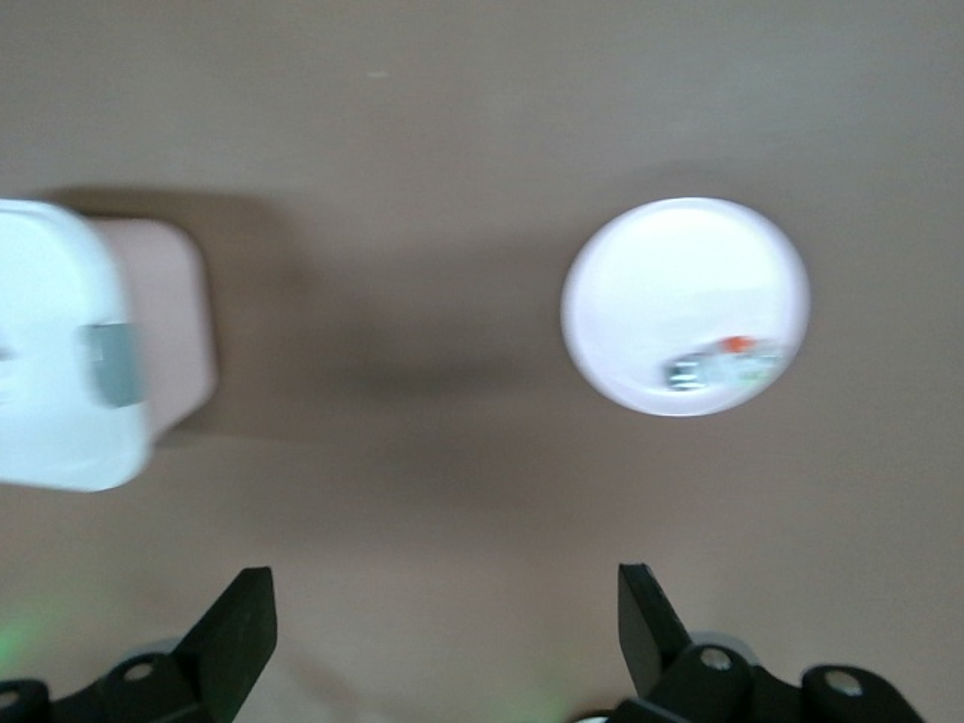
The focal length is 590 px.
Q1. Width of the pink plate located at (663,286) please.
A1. 20.4 cm

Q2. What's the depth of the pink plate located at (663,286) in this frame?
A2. 49.0 cm

